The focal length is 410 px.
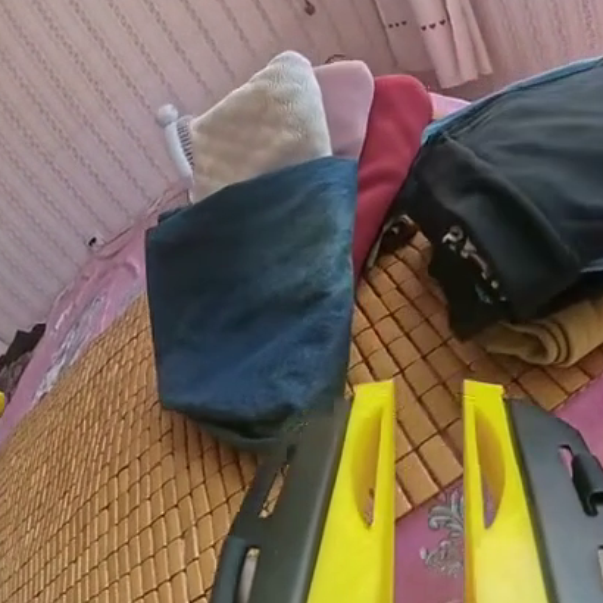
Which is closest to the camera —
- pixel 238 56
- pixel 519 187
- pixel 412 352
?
pixel 519 187

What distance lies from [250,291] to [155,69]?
1.792m

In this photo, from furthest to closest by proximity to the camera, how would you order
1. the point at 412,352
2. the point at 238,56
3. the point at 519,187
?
the point at 238,56 → the point at 412,352 → the point at 519,187

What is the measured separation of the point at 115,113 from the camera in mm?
1802

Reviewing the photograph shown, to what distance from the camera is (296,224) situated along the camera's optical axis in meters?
0.416

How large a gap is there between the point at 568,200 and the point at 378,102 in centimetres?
31.2

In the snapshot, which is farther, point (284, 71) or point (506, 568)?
point (284, 71)

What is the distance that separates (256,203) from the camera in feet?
1.423

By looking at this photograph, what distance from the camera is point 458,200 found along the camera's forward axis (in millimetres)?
281

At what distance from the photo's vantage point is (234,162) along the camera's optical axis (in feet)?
1.606

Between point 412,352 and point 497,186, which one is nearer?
point 497,186

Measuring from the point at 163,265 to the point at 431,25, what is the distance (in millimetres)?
1285

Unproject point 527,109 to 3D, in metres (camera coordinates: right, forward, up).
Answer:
(0.176, 0.299, 0.172)

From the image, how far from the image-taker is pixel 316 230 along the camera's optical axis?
1.332 ft

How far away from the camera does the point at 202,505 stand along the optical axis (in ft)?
1.212

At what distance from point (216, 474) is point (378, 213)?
1.023 feet

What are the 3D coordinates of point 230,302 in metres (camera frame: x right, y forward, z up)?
(-0.076, 0.449, 0.000)

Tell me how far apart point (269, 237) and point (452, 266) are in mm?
203

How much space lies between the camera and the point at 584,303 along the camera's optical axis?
231mm

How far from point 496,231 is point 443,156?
99 mm

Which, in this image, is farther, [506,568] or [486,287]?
[486,287]

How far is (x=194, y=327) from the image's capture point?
46.8 centimetres

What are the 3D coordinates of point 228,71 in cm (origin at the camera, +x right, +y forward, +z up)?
(-38.3, 181.4, 104.6)
